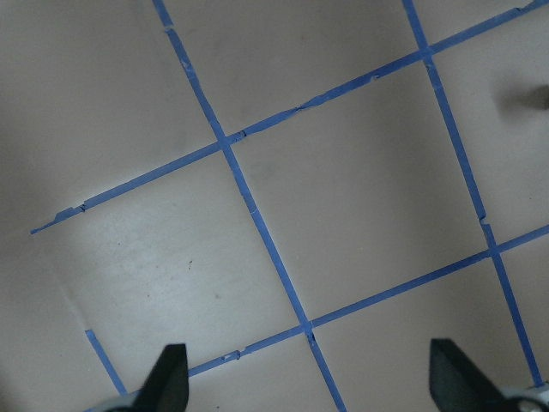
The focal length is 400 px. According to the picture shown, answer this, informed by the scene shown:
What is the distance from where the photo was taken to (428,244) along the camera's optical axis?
18.39 inches

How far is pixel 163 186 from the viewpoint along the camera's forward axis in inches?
17.86

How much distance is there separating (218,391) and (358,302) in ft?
0.70

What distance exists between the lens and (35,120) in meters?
0.44

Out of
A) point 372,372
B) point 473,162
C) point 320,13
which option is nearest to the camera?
point 320,13

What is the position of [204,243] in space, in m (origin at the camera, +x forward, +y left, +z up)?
(0.466, 0.088, -0.047)

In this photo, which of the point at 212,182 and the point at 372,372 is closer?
the point at 212,182

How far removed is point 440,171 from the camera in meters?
0.45

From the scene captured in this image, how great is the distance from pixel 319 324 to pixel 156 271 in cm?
20.7

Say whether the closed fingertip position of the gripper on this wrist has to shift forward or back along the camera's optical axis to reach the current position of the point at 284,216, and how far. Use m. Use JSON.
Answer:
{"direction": "forward", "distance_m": 0.301}

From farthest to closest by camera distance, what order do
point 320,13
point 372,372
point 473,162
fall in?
point 372,372, point 473,162, point 320,13

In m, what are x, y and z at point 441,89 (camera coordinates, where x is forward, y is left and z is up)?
(0.434, -0.177, 0.124)

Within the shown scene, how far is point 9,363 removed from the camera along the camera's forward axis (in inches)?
19.42

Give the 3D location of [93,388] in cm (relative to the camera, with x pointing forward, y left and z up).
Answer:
(50.0, 23.6, -23.4)

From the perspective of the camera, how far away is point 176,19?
1.378ft

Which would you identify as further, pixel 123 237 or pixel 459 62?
pixel 123 237

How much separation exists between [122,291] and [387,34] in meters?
0.42

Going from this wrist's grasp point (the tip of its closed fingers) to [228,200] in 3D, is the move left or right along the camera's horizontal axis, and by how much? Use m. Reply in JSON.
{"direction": "left", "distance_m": 0.069}

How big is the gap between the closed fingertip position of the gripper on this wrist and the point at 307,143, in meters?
0.31

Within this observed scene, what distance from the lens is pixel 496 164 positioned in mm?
449

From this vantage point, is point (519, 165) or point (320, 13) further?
point (519, 165)

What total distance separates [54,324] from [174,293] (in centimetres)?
15.5

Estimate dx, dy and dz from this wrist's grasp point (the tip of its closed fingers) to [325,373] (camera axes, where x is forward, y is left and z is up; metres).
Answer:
(0.339, -0.047, -0.154)

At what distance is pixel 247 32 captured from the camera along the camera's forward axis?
422mm

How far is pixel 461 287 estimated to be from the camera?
47.8 centimetres

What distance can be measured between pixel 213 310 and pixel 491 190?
1.166 feet

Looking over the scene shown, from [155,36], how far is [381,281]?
0.38m
